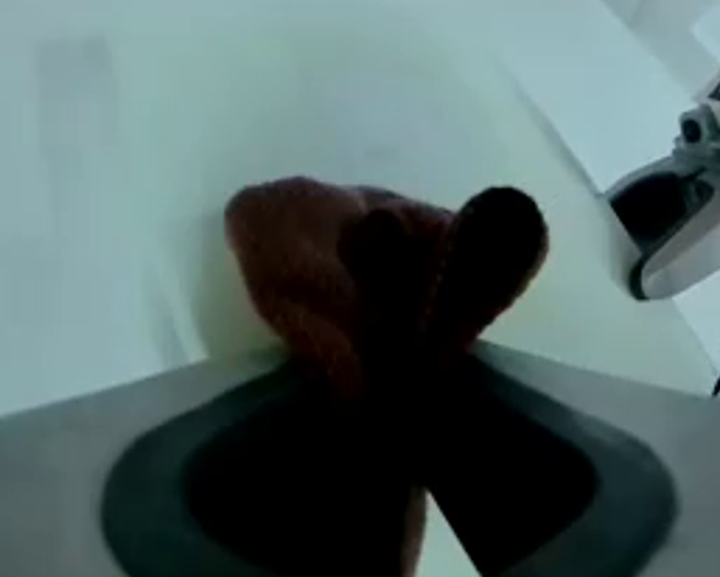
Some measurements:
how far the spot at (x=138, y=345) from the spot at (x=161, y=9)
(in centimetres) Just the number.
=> 21.3
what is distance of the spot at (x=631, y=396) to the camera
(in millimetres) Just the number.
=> 75
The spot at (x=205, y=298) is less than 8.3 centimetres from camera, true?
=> No.
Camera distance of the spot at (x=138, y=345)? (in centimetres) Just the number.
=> 17.4
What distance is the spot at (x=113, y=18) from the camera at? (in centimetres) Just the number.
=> 20.7
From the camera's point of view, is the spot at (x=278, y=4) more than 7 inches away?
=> Yes.
